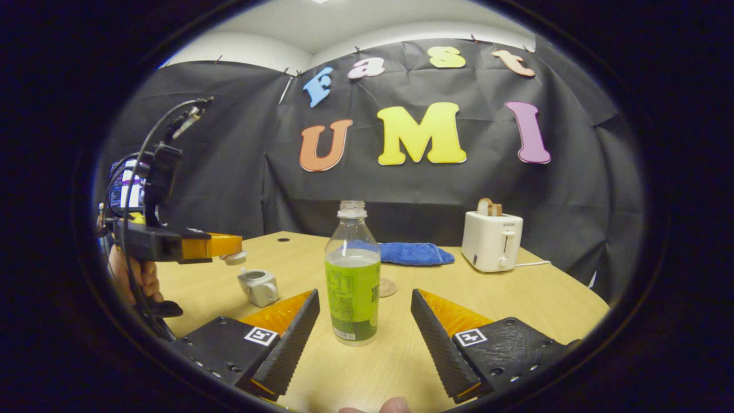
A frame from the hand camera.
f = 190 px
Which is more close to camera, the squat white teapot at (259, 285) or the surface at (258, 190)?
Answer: squat white teapot at (259, 285)
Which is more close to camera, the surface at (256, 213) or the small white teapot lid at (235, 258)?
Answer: small white teapot lid at (235, 258)
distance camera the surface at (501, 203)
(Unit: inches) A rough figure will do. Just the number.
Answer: 21
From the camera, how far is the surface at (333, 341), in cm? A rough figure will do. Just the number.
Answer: 18
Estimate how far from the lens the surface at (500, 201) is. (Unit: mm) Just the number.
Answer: 528
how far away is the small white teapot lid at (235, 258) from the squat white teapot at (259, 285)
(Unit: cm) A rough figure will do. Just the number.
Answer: 7
